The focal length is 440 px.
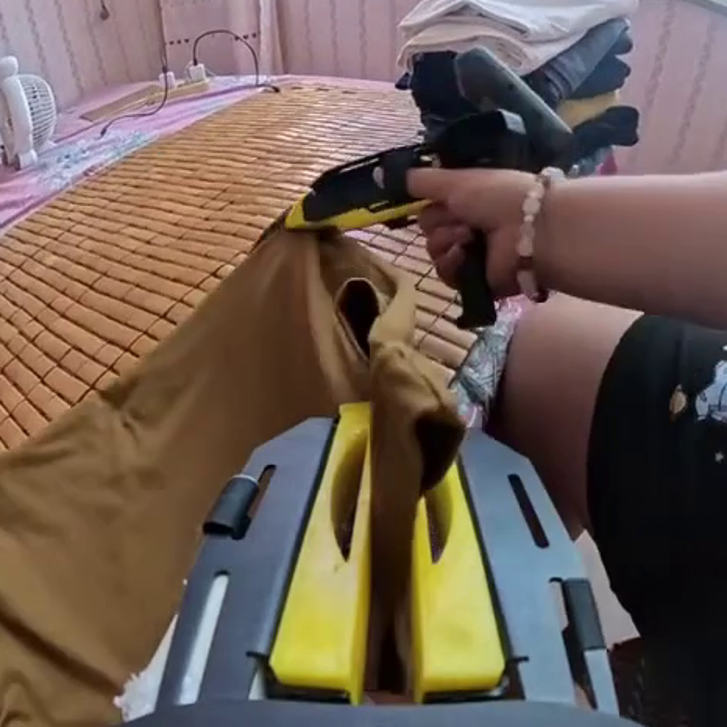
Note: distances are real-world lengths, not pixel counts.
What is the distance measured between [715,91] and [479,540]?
1.931 m

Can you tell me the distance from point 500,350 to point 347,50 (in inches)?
78.89

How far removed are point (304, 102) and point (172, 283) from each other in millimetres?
843

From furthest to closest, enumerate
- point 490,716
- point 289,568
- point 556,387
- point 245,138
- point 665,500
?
point 245,138
point 556,387
point 665,500
point 289,568
point 490,716

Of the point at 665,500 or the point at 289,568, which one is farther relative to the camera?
the point at 665,500

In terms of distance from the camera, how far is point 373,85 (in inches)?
48.10

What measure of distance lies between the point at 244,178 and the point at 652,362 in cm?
73.9

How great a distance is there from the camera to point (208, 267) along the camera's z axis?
0.571m

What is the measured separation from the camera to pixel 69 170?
0.985 metres

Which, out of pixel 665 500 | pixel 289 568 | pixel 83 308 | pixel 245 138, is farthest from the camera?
pixel 245 138

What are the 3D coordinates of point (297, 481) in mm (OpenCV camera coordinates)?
(-15, 25, 93)

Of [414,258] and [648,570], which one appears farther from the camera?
[414,258]

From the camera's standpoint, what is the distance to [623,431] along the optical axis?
11.38 inches

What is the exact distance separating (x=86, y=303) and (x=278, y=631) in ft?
2.066

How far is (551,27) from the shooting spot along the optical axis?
52.9 cm

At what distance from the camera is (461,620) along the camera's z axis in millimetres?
64

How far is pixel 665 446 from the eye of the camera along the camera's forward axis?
25.4 centimetres

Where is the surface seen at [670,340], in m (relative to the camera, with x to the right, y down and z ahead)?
(0.245, -0.023, 0.301)

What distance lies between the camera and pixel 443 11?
22.79 inches

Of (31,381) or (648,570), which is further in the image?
(31,381)

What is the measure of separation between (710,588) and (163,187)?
0.984 meters

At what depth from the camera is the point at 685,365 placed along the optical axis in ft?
0.901

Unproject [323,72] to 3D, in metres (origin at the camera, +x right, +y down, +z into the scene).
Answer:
(-0.218, -1.446, 1.934)
